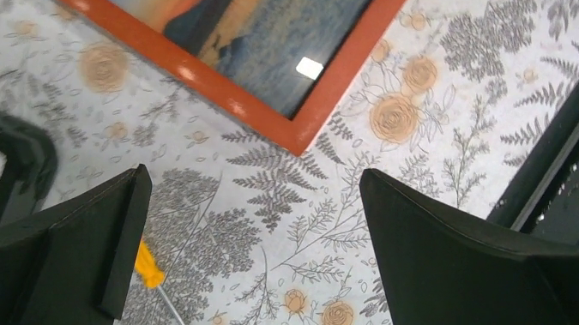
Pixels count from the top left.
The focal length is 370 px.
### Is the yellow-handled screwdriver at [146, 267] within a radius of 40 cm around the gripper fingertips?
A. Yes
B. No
A

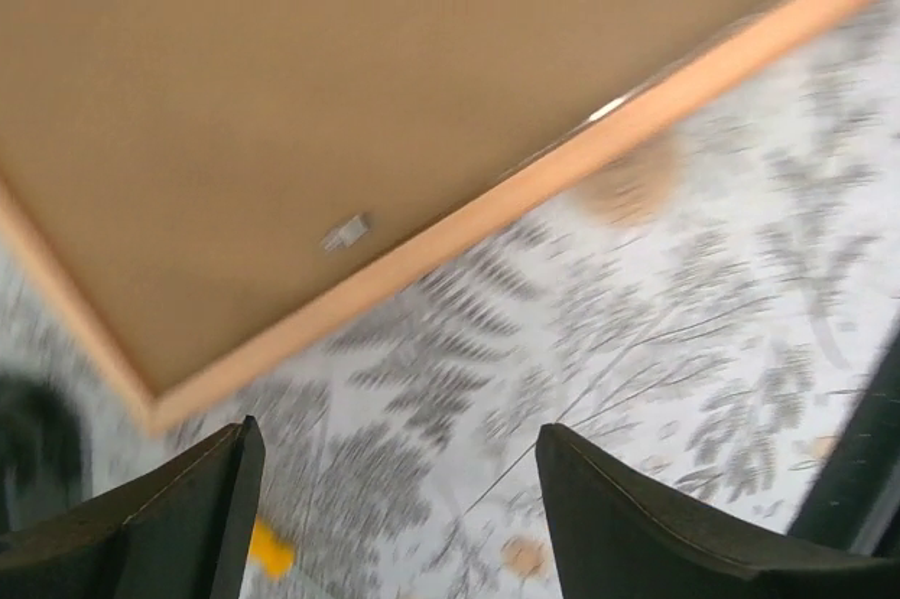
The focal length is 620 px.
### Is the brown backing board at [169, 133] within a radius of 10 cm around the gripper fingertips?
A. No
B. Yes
A

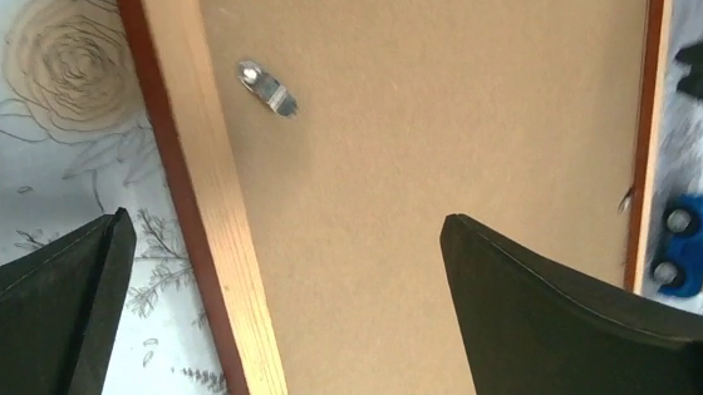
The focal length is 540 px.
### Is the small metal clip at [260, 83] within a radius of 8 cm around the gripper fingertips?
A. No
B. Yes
B

